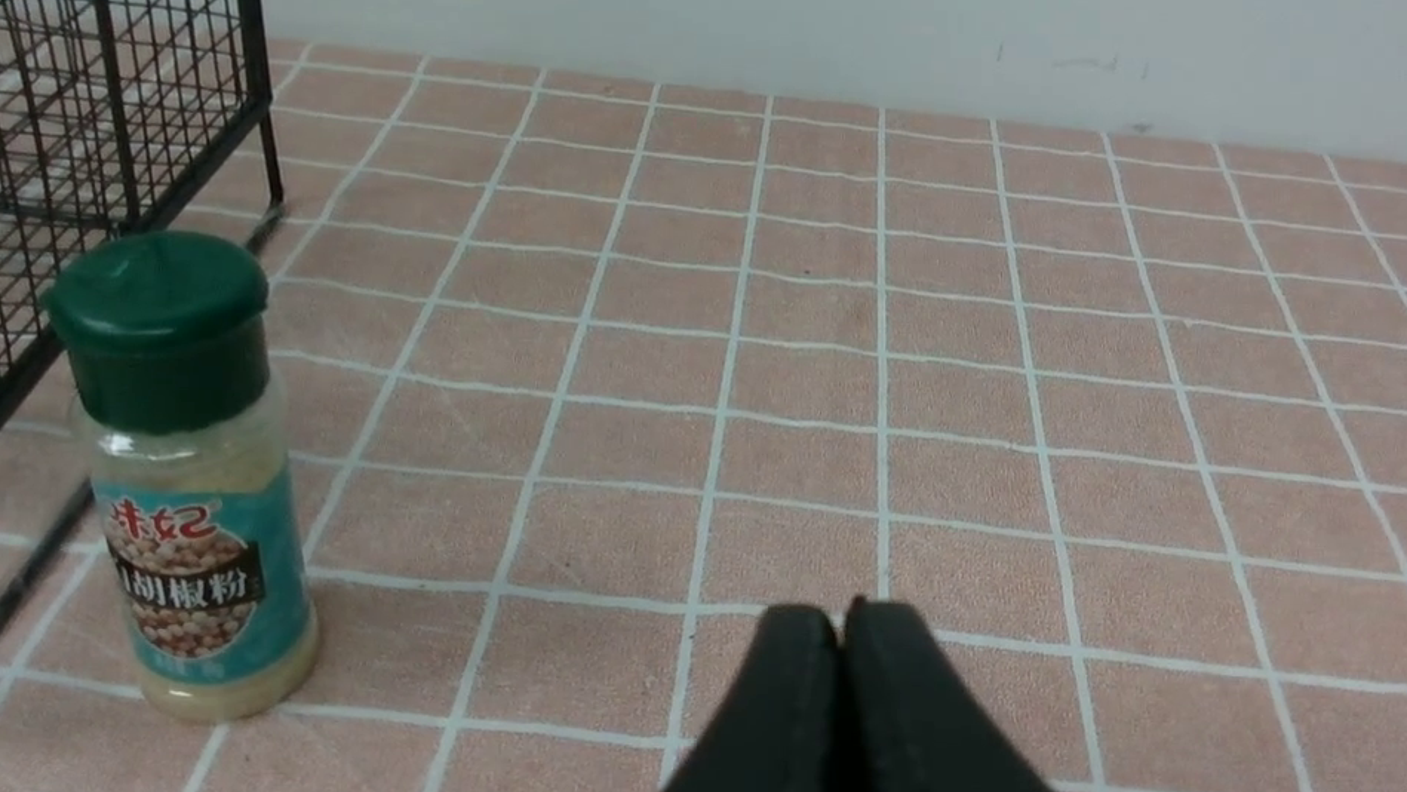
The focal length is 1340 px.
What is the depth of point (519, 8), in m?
0.58
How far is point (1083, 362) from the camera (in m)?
0.45
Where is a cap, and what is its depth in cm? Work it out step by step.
Position in the image: (157, 298)
Opposite edges: (135, 235), (200, 427)
Size in pixels = sqrt((200 - 135)^2 + (427 - 235)^2) = 203 px
Physical size ≈ 4.0 cm
Distance from the camera = focal length * physical size / size in pixels = 1340 * 4.0 / 203 = 26.4 cm
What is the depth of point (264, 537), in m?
0.28
